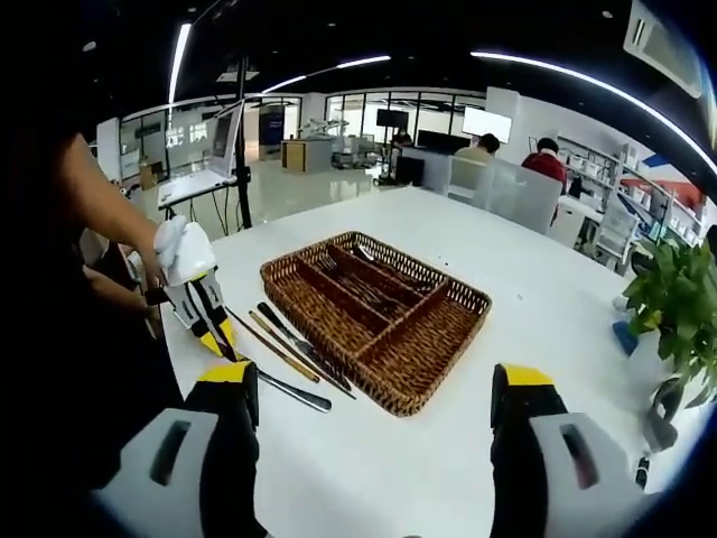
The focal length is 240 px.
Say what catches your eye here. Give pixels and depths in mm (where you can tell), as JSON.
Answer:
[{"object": "basket", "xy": [437, 349], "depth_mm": 336}, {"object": "plant", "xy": [678, 304]}]

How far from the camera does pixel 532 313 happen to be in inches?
16.69

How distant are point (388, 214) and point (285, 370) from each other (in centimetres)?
64.7

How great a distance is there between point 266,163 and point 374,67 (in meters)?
4.017

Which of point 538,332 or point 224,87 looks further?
point 224,87

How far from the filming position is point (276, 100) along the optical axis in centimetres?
524.3

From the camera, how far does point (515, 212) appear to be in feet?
3.333

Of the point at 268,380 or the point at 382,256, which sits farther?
the point at 382,256

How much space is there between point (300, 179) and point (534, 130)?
5.375m

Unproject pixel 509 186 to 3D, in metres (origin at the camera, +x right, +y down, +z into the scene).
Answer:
(0.709, -0.391, 1.033)

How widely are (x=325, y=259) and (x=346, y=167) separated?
555.3 cm

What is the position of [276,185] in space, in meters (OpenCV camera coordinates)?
(-1.841, -1.477, 4.129)

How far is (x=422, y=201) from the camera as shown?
3.323 feet

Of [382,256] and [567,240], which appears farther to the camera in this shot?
[567,240]

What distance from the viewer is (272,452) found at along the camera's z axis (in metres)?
0.186

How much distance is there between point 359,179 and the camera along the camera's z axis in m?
4.751

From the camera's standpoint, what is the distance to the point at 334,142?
5152 millimetres

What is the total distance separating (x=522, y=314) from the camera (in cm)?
42.0
